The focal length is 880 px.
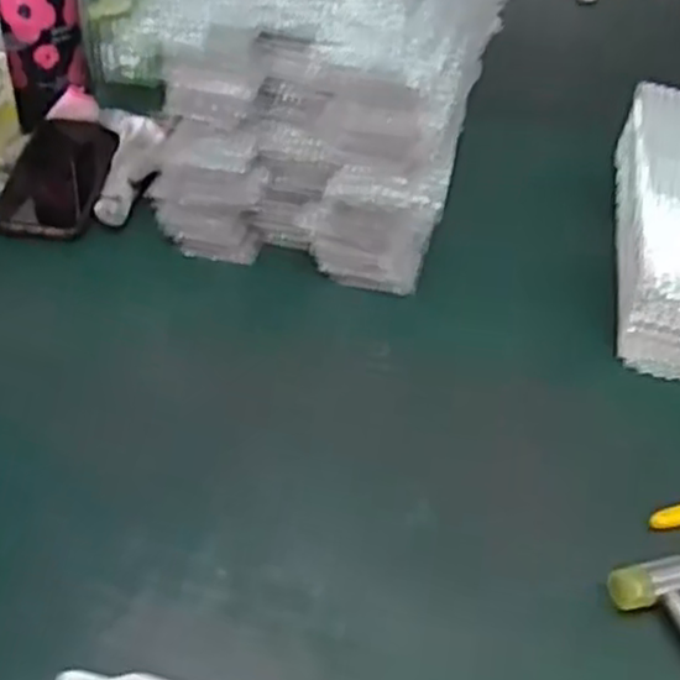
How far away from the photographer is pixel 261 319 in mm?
688

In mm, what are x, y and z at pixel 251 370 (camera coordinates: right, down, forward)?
(-64, 22, 637)

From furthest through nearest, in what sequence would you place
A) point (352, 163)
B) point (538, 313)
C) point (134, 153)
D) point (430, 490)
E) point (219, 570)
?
point (134, 153)
point (538, 313)
point (352, 163)
point (430, 490)
point (219, 570)

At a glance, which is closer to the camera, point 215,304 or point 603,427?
point 603,427

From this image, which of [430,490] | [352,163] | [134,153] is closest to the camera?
[430,490]

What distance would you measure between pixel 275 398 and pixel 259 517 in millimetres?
101

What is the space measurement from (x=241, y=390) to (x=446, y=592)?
7.84 inches

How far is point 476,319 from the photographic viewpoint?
71.3 cm

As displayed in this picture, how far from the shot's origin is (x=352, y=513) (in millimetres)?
554

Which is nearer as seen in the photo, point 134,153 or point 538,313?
point 538,313

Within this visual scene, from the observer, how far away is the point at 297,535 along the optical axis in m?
0.54

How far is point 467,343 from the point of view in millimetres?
688

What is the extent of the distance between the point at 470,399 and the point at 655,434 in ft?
0.42

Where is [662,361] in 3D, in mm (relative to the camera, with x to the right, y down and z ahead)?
(240, 17, 674)

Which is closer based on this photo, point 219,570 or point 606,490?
point 219,570

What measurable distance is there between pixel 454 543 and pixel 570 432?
0.430ft

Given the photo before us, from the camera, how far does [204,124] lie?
692mm

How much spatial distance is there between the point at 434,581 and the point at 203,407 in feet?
0.64

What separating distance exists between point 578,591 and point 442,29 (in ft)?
1.26

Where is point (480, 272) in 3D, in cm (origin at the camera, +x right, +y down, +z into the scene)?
(12.0, -5.7, 76.6)

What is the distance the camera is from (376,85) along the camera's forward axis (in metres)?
0.61

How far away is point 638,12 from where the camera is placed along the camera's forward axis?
4.034ft

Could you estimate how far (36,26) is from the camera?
2.637ft
